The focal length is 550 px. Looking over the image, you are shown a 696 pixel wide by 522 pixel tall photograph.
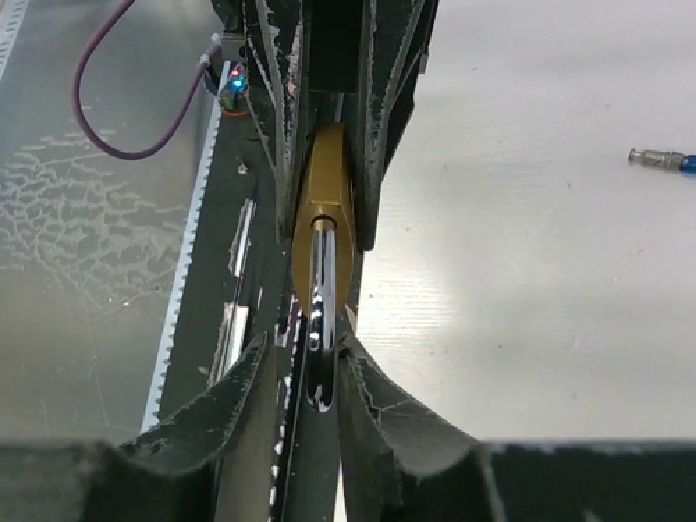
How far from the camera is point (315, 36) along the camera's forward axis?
7.74 inches

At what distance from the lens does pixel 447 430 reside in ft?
0.270

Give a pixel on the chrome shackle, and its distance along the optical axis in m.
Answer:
(320, 288), 0.134 m

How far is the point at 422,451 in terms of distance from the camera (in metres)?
0.071

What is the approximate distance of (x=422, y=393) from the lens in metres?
0.380

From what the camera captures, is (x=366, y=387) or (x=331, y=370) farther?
(x=331, y=370)

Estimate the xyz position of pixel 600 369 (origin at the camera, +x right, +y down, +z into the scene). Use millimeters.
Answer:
(161, 69, 353)

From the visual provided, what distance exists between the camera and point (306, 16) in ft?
0.519

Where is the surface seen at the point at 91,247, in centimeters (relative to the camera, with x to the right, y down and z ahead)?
(-25.3, -1.4, 51.9)

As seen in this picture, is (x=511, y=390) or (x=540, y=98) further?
(x=540, y=98)

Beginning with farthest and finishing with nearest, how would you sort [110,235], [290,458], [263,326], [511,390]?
[110,235]
[263,326]
[290,458]
[511,390]

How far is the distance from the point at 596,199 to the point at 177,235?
0.345 metres

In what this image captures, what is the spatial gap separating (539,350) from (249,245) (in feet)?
0.798

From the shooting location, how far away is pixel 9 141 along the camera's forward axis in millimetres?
619

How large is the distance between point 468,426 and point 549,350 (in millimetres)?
74

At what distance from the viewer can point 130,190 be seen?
531 millimetres

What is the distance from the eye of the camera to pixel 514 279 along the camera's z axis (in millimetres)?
390

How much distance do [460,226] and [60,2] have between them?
614 mm
